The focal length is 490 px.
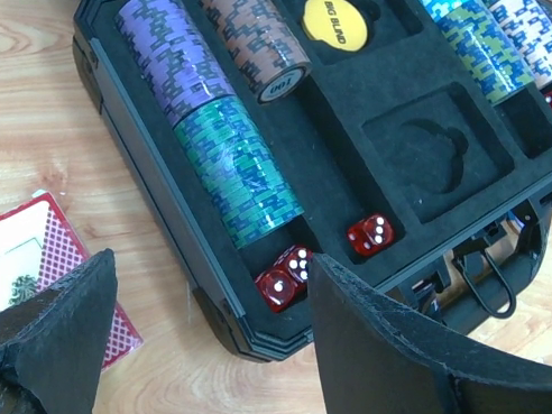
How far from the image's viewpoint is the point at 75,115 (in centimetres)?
27.2

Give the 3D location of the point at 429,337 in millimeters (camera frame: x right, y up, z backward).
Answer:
(27, -23, -89)

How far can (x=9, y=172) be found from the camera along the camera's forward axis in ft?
0.808

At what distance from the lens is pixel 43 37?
0.279 m

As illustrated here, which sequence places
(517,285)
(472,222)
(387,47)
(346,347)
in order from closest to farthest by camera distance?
(346,347) → (472,222) → (387,47) → (517,285)

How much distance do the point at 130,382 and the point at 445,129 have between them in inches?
9.68

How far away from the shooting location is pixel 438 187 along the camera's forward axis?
12.40 inches

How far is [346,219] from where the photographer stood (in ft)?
0.913

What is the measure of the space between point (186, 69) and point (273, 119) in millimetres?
65

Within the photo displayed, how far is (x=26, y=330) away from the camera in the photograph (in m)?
0.080

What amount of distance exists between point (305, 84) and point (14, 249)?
181 mm

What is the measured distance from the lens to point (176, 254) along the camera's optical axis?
26.0cm

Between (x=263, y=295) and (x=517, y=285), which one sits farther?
(x=517, y=285)

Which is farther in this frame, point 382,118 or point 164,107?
point 382,118

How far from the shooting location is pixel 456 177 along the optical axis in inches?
12.68

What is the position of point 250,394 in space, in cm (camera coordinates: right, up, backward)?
(-1.4, -10.1, -26.2)

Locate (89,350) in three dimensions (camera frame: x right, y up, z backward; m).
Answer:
(-0.044, -0.034, -0.110)

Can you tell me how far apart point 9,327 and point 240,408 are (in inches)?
7.75

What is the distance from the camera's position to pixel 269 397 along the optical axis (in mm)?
265

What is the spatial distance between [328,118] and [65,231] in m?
0.157

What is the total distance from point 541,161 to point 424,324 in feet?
0.920

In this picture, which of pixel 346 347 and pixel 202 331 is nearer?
pixel 346 347

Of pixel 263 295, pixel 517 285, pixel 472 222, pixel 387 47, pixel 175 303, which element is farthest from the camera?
pixel 517 285
